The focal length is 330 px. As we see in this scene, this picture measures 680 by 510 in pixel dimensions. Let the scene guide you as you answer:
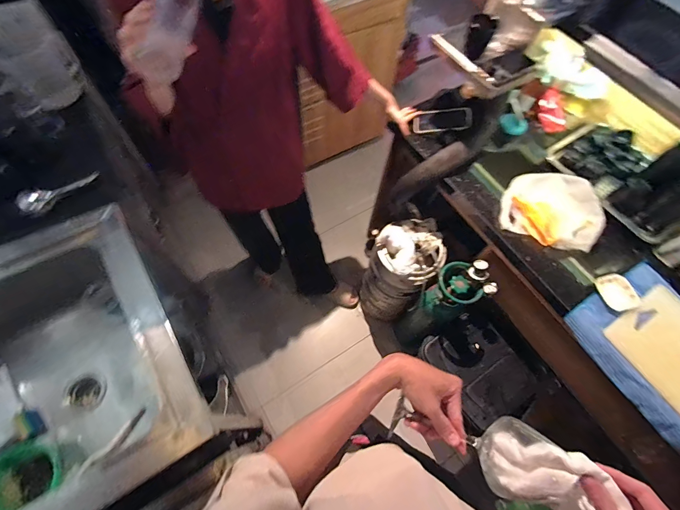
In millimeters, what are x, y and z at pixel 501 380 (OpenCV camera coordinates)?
(537, 416, 1108)

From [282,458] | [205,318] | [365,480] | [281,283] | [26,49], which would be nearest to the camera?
[365,480]

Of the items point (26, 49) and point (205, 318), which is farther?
point (205, 318)

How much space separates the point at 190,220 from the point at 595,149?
1704 mm

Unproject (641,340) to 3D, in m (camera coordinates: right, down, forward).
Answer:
(0.731, 0.206, 0.809)

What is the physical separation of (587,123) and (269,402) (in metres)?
1.564

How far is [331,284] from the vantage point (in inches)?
60.94

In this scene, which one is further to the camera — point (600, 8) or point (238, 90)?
point (600, 8)

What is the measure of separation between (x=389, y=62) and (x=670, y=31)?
1.331 meters

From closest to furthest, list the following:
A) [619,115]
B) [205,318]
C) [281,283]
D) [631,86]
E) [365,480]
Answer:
1. [365,480]
2. [631,86]
3. [619,115]
4. [205,318]
5. [281,283]

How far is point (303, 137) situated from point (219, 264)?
0.819 metres

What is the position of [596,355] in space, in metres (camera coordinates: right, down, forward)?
(0.628, 0.245, 0.815)

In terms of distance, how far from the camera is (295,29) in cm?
76.7

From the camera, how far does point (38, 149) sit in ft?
3.118

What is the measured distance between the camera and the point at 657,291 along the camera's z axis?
0.859 metres

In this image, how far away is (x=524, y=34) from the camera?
0.839 meters

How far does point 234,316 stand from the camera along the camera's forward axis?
145.6cm

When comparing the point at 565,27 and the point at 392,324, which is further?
the point at 392,324

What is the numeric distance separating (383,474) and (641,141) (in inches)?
49.74

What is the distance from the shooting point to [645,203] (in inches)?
35.96

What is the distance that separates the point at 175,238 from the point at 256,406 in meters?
0.904

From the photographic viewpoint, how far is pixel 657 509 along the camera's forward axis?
0.386m

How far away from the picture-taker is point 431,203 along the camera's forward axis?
121.3 cm
